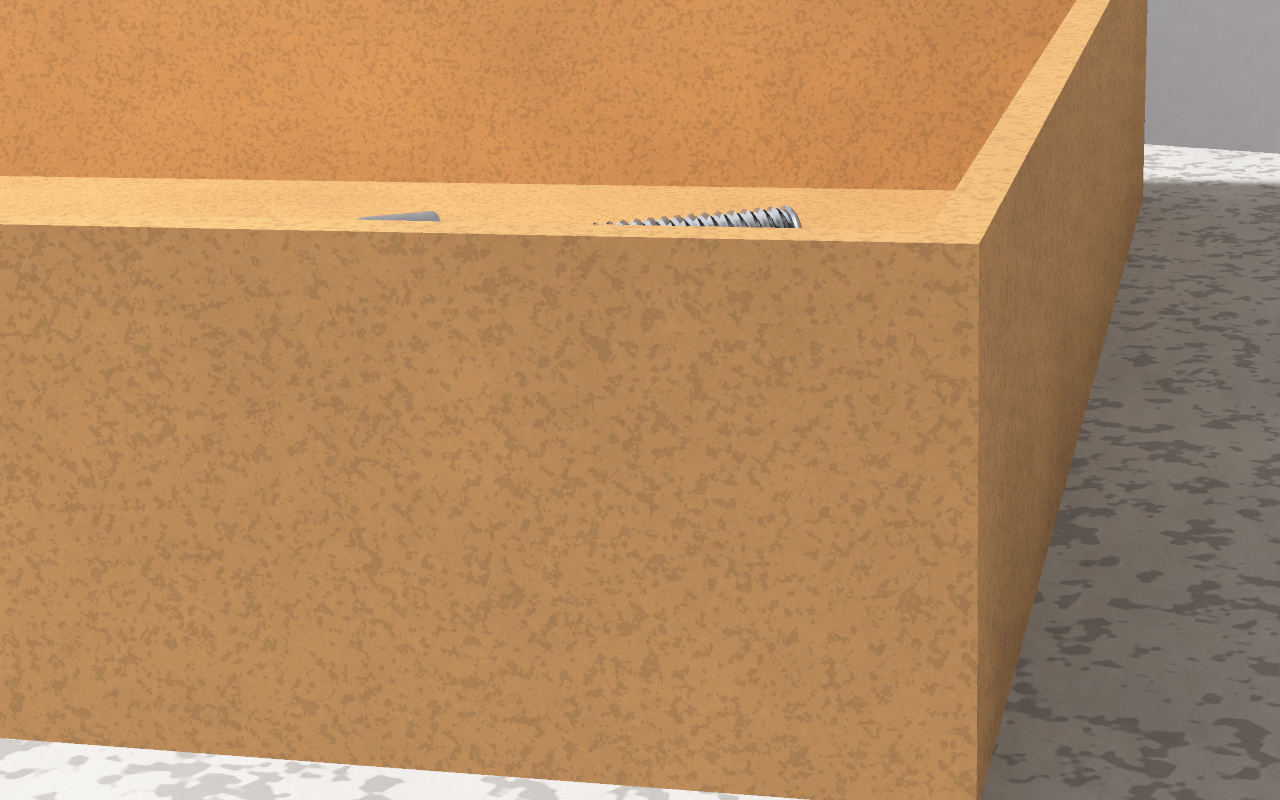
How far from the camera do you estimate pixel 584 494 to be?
12.57 inches

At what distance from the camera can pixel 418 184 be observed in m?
0.731

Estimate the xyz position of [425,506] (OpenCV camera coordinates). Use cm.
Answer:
(-2.8, 1.4, 32.5)

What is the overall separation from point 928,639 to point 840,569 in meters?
0.014

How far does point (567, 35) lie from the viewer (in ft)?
2.332

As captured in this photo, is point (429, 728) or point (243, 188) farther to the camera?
point (243, 188)

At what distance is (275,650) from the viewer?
1.106ft

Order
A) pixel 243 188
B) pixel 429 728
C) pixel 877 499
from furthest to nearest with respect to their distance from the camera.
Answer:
pixel 243 188 → pixel 429 728 → pixel 877 499

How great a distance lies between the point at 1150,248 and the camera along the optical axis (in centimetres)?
63.0

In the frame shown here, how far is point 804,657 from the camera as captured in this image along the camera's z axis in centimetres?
31.8

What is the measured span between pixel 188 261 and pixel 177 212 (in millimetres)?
387

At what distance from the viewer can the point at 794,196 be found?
2.280ft

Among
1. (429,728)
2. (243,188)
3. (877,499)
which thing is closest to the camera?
(877,499)

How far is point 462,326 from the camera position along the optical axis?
12.48 inches

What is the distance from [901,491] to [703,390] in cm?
2.8

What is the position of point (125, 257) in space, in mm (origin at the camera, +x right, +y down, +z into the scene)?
(-68, -19, 326)

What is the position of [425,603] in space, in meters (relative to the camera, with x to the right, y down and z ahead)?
(-0.029, 0.027, 0.329)

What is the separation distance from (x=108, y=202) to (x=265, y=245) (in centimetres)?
41.5

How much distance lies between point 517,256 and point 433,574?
1.80 inches

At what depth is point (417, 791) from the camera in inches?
12.99

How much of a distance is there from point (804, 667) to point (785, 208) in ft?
0.823

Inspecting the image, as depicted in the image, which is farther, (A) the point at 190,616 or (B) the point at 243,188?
(B) the point at 243,188
